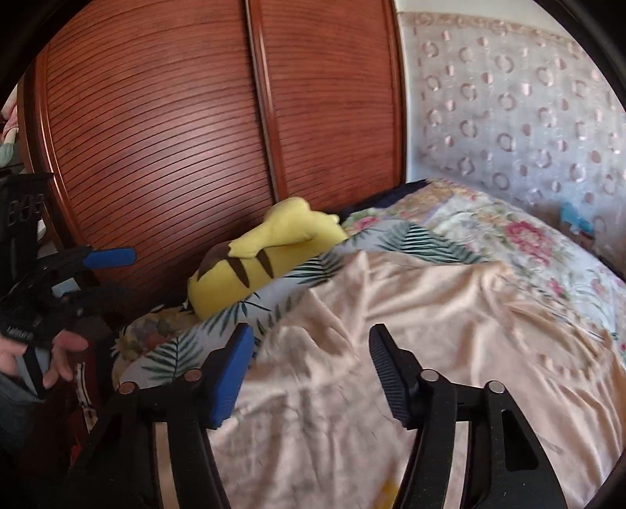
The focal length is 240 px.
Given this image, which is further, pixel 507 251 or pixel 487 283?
pixel 507 251

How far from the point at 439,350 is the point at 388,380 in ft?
0.446

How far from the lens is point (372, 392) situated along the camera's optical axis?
6.82 inches

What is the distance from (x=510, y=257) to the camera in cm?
65.1

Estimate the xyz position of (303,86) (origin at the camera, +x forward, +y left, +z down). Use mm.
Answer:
(636, 23, -597)

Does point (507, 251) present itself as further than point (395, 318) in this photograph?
Yes

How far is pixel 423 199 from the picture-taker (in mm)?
948

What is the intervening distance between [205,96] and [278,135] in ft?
0.883

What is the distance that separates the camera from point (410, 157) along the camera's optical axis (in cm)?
190.8

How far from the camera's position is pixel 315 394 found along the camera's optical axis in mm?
179

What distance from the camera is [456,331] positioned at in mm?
200

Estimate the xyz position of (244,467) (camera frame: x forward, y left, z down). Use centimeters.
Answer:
(13.3, 5.1, 15.3)

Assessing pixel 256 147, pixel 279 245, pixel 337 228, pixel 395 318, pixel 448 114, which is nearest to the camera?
pixel 395 318

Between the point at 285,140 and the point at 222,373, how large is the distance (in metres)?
0.771

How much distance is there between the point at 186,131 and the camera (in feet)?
1.746

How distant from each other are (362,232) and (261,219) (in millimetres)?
536

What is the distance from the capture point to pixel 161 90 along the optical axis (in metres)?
0.421

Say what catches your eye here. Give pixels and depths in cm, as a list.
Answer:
- leaf-print bedding (414,239): 33.5 cm
- yellow plush toy (258,259): 49.3 cm
